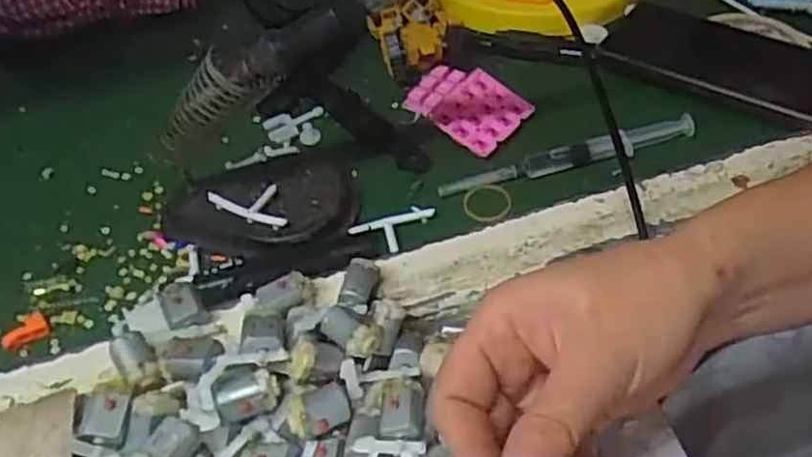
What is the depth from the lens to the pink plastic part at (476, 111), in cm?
51.1
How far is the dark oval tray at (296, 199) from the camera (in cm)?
45.3
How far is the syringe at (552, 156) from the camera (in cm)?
47.4
